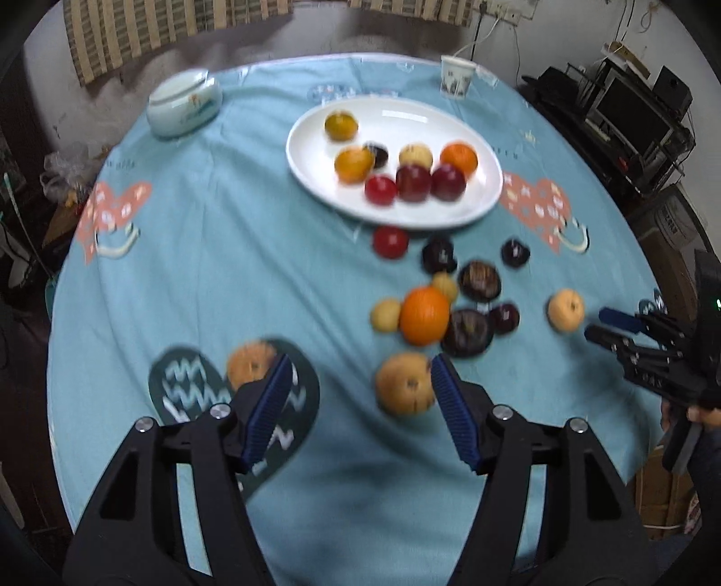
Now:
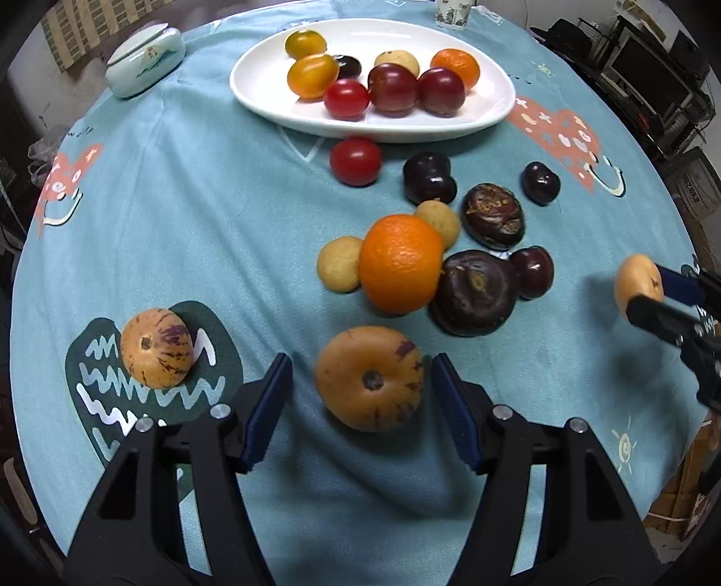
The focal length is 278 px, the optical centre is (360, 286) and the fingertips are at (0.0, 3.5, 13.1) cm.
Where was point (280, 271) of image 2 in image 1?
[344, 318]
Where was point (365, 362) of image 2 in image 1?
[408, 374]
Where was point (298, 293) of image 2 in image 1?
[358, 333]
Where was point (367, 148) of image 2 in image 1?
[399, 237]
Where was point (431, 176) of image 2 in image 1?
[441, 260]
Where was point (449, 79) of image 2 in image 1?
[454, 175]
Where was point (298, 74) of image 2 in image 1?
[345, 165]
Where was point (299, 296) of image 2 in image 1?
[358, 335]
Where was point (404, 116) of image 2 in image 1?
[421, 203]
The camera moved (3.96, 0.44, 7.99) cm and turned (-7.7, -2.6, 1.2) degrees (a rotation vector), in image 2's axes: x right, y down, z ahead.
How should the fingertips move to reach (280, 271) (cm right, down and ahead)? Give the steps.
In image 1: (344, 318)
Lens distortion: small
With the camera's turn undone = (344, 318) rotated by (7.7, 2.6, -1.2) degrees = (357, 281)
Shift in x = 357 - 280 = 77 px
Pixels from centre = 357 - 360 = -3 px
Depth = (focal length × move right - pixels from centre × move ahead) / shift = (278 × 3.96 - (-3) × 7.99) / 77 = (1100.88 - (-23.97)) / 77 = 1124.85 / 77 = 14.6 cm
Right of the camera = (x - centre x) × depth / focal length = (280 - 360) × 14.6 / 278 = -4.2 cm
Down from the camera = (y - centre y) × depth / focal length = (271 - 286) × 14.6 / 278 = -0.8 cm
Offset = (right, down, depth) - fingertips = (-4.2, -0.8, 14.6) - (0.0, 3.5, 13.1) = (-4.2, -4.3, 1.5) cm
If I closed now, would that point be between the fingertips? no
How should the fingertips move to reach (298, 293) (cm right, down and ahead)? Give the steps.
In image 1: (358, 333)
Lens distortion: small
With the camera's turn undone = (358, 333) rotated by (7.7, 2.6, -1.2) degrees = (371, 295)
Shift in x = 371 - 298 = 73 px
Pixels from centre = 371 - 360 = 11 px
Depth = (focal length × move right - pixels from centre × move ahead) / shift = (278 × 3.96 - 11 × 7.99) / 73 = (1100.88 - 87.89) / 73 = 1012.99 / 73 = 13.9 cm
Right of the camera = (x - centre x) × depth / focal length = (298 - 360) × 13.9 / 278 = -3.1 cm
Down from the camera = (y - centre y) × depth / focal length = (293 - 286) × 13.9 / 278 = 0.3 cm
Offset = (right, down, depth) - fingertips = (-3.1, 0.3, 13.9) - (0.0, 3.5, 13.1) = (-3.1, -3.2, 0.8) cm
If I closed now, would that point be between the fingertips? no
